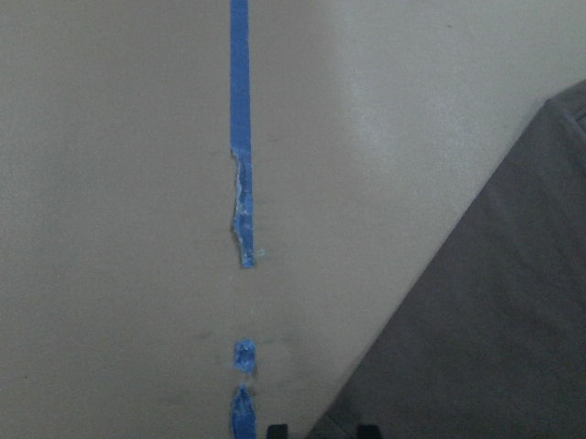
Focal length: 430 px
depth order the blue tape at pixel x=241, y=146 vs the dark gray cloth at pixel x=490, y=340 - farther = The blue tape.
